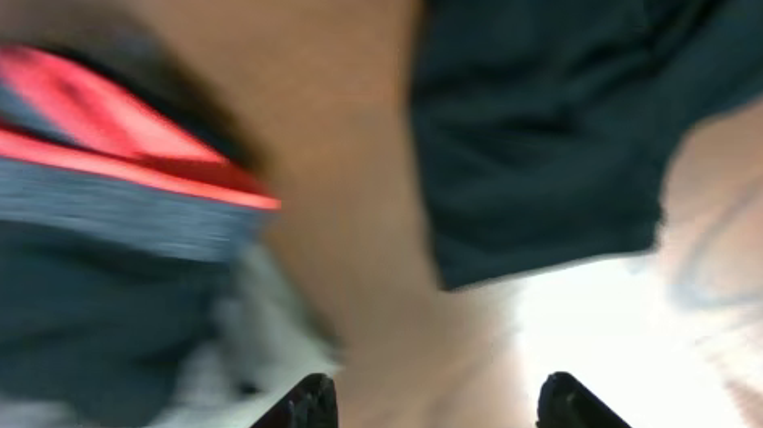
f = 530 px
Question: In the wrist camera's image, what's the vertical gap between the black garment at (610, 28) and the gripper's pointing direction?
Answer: up: 3.2 cm

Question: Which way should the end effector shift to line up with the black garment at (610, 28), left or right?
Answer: right

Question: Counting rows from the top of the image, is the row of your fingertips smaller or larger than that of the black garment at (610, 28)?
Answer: larger

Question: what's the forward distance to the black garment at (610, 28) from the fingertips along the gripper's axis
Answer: 28.0 cm

